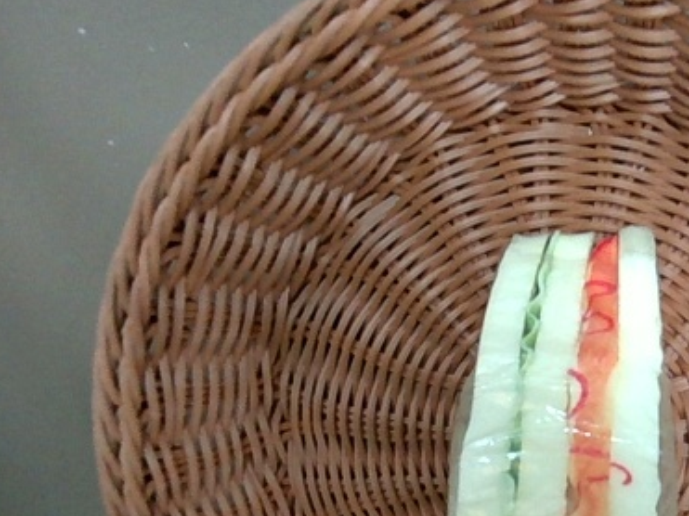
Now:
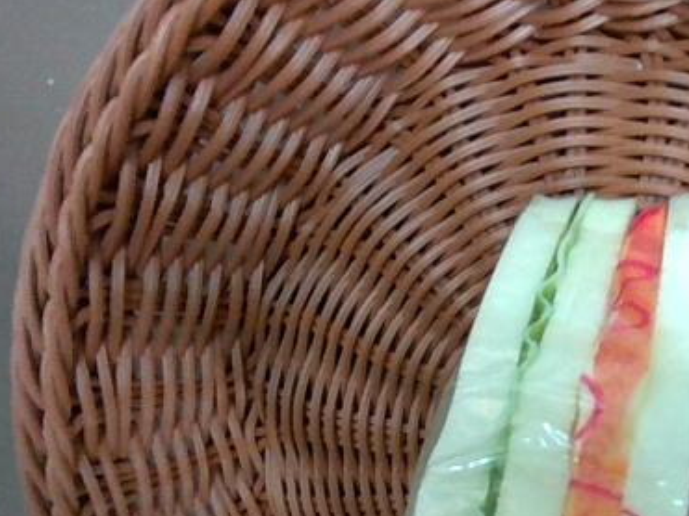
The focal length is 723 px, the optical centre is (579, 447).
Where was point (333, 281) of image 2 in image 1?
[346, 301]
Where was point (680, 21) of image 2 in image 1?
[621, 99]
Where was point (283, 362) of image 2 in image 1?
[304, 368]
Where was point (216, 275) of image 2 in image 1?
[252, 298]
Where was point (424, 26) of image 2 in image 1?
[422, 104]
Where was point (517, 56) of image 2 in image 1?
[494, 124]
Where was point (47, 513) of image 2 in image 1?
[118, 489]
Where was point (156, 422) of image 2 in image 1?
[203, 417]
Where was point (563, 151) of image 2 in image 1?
[532, 198]
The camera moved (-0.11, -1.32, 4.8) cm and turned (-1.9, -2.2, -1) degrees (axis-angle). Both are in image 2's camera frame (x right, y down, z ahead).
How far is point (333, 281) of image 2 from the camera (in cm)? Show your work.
Same point in image 1: (346, 301)
Lens distortion: small
Without the rotation = (346, 301) rotated by (1.9, 2.2, 1) degrees = (377, 274)
Parallax in x = 377 − 333 = 44 px
Pixels from centre = 377 − 579 = -202 px
Depth = (focal length × move right − pixels from centre × move ahead) ÷ parallax = (723 × (-0.11) − (-202) × 4.8) ÷ 44 = (-79.53 − (-969.6)) ÷ 44 = 890.07 ÷ 44 = 20.2 cm
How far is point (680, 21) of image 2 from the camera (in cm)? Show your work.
Same point in image 1: (621, 99)
Lens distortion: small
Without the rotation = (621, 99) rotated by (1.9, 2.2, 1) degrees = (656, 69)
Parallax in y = 69 − 21 = 48 px
Pixels from centre = 69 − 447 = -378 px
Depth = (focal length × move down − pixels from centre × move ahead) ÷ parallax = (723 × (-1.32) − (-378) × 4.8) ÷ 48 = (-954.36 − (-1814.4)) ÷ 48 = 860.04 ÷ 48 = 17.9 cm
